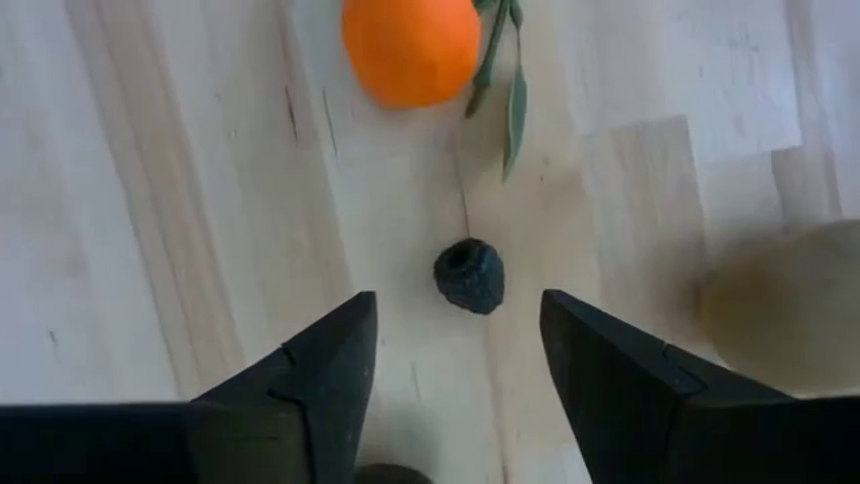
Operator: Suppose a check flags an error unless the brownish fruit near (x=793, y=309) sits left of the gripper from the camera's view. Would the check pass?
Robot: No.
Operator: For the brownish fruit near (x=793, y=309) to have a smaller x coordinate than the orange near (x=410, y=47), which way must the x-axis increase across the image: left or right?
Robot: Left.
